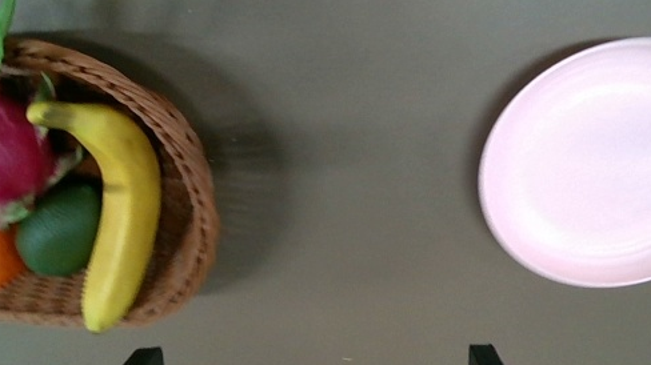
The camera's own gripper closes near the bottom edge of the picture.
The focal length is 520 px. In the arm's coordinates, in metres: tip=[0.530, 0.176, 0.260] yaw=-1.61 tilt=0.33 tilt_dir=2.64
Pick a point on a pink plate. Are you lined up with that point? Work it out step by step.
Pink plate: pixel (628, 159)
Going straight down, the gripper lands at: (384, 112)
Offset right in the image ≈ 0.184 m
Offset up in the image ≈ -0.030 m
Image right, in the arm's axes = (cos(yaw), sin(yaw)) = (cos(-1.61), sin(-1.61)) = (-0.039, -0.999)
Image up, in the arm's axes = (-sin(yaw), cos(yaw)) = (0.999, -0.039)
Move = offset right * image right + offset up * image up = 0.184 * (-0.039, -0.999) + (-0.030) * (0.999, -0.039) = (-0.037, -0.183) m
Target = tip + move = (0.530, 0.176) + (-0.037, -0.183) = (0.493, -0.007) m
Distance to move = sqrt((-0.037)^2 + (-0.183)^2) = 0.187 m
Lined up (within 0.02 m)? 0.187 >= 0.02, so no
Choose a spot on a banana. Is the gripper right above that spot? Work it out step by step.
Banana: pixel (110, 135)
Going straight down, the gripper lands at: (384, 112)
Offset right in the image ≈ -0.188 m
Offset up in the image ≈ -0.003 m
Image right, in the arm's axes = (cos(yaw), sin(yaw)) = (cos(-1.61), sin(-1.61)) = (-0.039, -0.999)
Image up, in the arm's axes = (-sin(yaw), cos(yaw)) = (0.999, -0.039)
Move = offset right * image right + offset up * image up = -0.188 * (-0.039, -0.999) + (-0.003) * (0.999, -0.039) = (0.004, 0.188) m
Target = tip + move = (0.530, 0.176) + (0.004, 0.188) = (0.534, 0.364) m
Distance to move = sqrt(0.004^2 + 0.188^2) = 0.188 m
Lined up (within 0.02 m)? 0.188 >= 0.02, so no
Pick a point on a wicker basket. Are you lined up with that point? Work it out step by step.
Wicker basket: pixel (35, 299)
Going straight down, the gripper lands at: (384, 112)
Offset right in the image ≈ -0.300 m
Offset up in the image ≈ -0.165 m
Image right, in the arm's axes = (cos(yaw), sin(yaw)) = (cos(-1.61), sin(-1.61)) = (-0.039, -0.999)
Image up, in the arm's axes = (-sin(yaw), cos(yaw)) = (0.999, -0.039)
Move = offset right * image right + offset up * image up = -0.300 * (-0.039, -0.999) + (-0.165) * (0.999, -0.039) = (-0.153, 0.306) m
Target = tip + move = (0.530, 0.176) + (-0.153, 0.306) = (0.377, 0.482) m
Distance to move = sqrt((-0.153)^2 + 0.306^2) = 0.342 m
Lined up (within 0.02 m)? 0.342 >= 0.02, so no
